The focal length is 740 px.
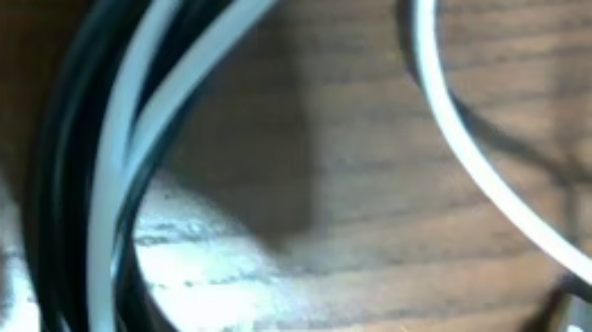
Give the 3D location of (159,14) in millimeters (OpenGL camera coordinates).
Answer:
(-16, 17, -81)

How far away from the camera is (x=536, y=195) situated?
0.420 feet

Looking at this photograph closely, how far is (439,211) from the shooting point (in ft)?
0.398

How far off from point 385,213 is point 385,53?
0.085ft

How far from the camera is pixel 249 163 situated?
105 millimetres

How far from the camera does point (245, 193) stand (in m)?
0.107

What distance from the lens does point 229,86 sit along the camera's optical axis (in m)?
0.100

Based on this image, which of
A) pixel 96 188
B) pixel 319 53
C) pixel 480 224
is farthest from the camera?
pixel 480 224

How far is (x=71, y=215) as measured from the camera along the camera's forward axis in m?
0.088

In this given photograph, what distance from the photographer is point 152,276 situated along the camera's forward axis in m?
0.106

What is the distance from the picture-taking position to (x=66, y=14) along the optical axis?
0.288 ft

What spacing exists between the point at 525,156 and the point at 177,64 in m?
0.066

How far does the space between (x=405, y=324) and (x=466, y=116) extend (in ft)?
0.120

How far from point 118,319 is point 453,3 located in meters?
0.064

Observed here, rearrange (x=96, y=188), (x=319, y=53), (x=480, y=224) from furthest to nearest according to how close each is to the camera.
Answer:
(x=480, y=224)
(x=319, y=53)
(x=96, y=188)

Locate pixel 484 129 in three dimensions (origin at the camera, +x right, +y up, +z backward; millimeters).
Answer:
(29, 6, -119)

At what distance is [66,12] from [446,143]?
61mm

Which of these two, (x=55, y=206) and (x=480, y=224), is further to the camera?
(x=480, y=224)

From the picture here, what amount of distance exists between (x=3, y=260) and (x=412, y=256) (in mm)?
64

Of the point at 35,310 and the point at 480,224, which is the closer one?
the point at 35,310

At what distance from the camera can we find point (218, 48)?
0.080 meters

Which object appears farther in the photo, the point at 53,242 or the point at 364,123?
the point at 364,123

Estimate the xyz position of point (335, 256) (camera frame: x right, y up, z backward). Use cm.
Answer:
(0.6, -1.4, -11.7)
